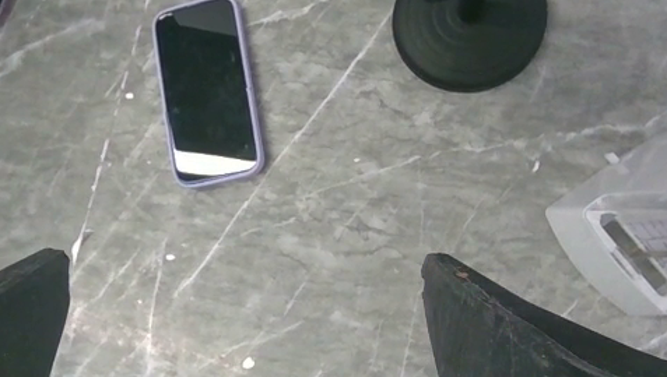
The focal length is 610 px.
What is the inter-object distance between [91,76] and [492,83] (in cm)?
33.2

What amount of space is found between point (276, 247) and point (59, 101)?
0.235 metres

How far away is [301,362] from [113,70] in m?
0.292

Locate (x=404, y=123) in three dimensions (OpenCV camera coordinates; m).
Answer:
(0.053, -0.050, 0.473)

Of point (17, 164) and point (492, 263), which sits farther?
point (17, 164)

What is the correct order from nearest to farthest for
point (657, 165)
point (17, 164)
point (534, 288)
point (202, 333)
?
point (657, 165) < point (534, 288) < point (202, 333) < point (17, 164)

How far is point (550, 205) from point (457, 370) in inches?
14.06

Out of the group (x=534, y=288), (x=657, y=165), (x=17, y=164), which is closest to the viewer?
(x=657, y=165)

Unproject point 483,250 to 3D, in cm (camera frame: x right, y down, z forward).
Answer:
(10.8, 4.6, 46.0)

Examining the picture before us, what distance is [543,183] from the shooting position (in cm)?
45.8

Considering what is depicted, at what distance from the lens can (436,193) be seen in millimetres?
467

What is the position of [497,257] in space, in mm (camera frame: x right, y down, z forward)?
(117, 51, 459)

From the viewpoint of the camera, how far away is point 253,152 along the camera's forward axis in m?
0.476

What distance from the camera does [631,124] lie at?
1.488ft

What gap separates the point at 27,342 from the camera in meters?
0.119

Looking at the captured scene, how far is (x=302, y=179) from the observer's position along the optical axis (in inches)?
18.92

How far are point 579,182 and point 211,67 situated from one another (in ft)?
0.955

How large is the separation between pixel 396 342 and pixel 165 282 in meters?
0.191

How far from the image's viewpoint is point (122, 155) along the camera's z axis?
1.647ft

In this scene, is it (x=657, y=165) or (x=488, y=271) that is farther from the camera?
(x=488, y=271)

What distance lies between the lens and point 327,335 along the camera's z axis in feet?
1.546

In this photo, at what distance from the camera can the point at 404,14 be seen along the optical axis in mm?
466

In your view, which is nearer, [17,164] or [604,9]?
[604,9]
